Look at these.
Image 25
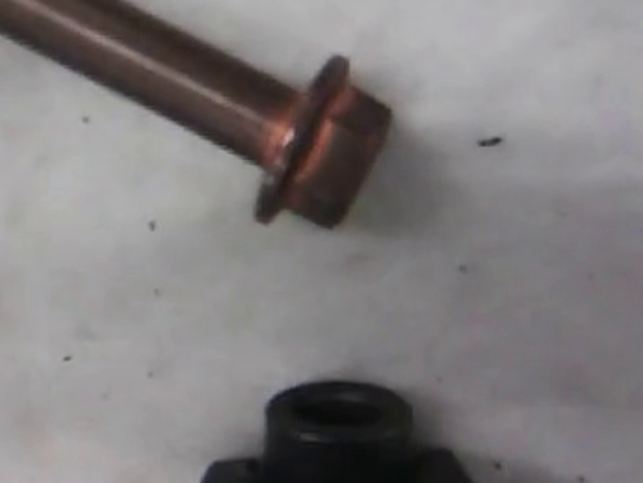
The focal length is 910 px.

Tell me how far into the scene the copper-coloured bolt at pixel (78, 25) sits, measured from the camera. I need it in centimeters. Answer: 10.0
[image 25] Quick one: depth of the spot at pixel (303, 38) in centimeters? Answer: 10.4
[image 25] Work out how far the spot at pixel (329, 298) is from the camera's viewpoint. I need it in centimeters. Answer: 11.0
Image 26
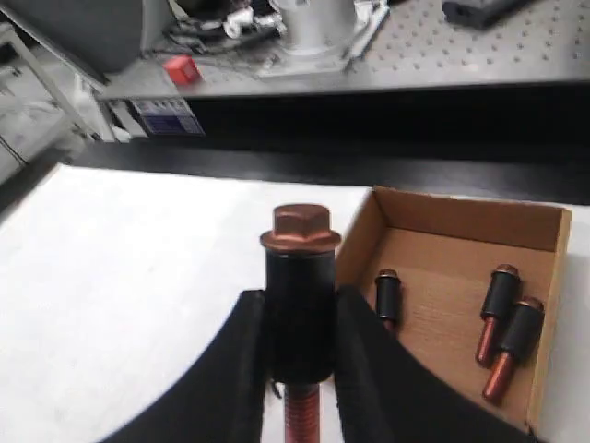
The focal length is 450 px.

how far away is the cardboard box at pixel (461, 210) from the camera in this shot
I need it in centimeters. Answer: 42.5
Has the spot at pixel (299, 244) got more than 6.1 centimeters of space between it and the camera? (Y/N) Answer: Y
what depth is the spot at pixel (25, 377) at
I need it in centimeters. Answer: 48.3
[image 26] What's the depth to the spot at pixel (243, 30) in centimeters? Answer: 87.9
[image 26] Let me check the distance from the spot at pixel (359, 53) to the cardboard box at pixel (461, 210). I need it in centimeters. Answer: 36.1
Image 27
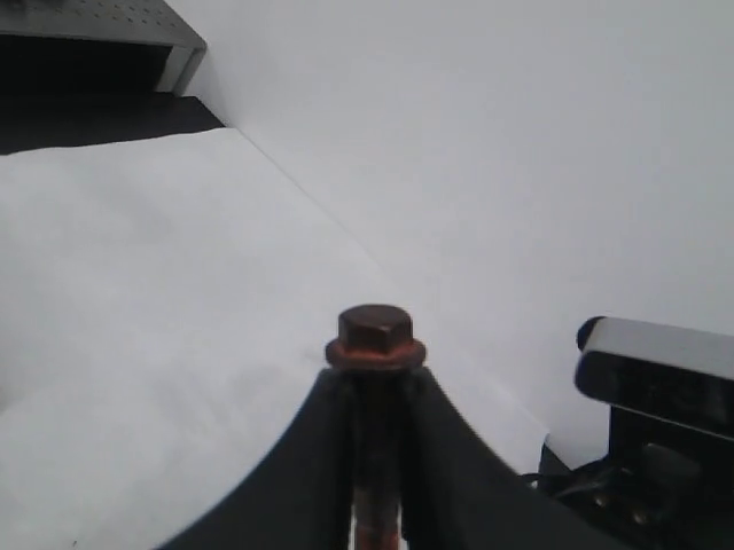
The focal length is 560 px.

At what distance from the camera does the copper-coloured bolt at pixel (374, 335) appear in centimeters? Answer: 10.8
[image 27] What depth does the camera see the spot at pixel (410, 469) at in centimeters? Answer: 9.2
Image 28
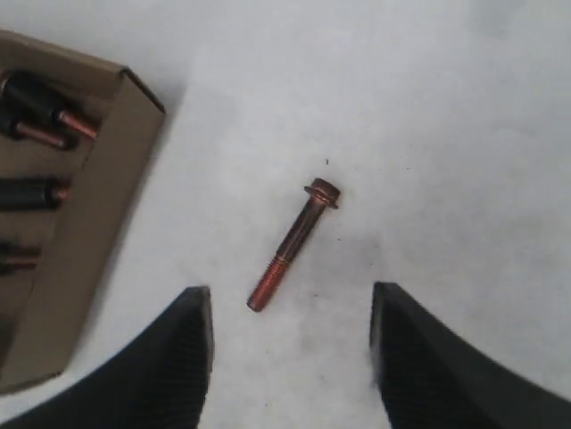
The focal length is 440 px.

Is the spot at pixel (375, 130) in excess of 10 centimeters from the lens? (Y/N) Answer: Y
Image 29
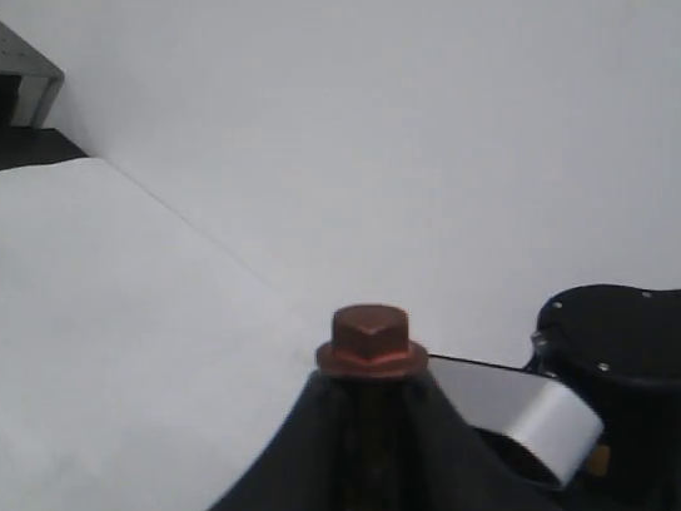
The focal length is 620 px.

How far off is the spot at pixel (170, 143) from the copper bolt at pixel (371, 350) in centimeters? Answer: 65.4
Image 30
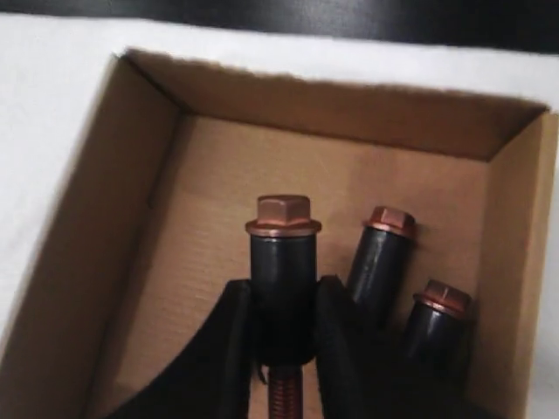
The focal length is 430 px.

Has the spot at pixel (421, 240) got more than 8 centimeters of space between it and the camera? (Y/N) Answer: Y
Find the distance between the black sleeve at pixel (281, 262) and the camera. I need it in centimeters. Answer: 10.7
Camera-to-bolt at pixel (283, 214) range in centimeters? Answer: 10.7
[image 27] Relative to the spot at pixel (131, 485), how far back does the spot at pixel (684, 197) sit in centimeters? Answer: 18.3
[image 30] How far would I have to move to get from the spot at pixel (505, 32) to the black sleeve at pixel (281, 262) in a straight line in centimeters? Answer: 19.2
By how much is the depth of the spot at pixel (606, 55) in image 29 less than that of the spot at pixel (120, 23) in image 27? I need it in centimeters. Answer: 8.7
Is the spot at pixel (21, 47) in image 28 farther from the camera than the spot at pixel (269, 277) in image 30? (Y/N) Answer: Y
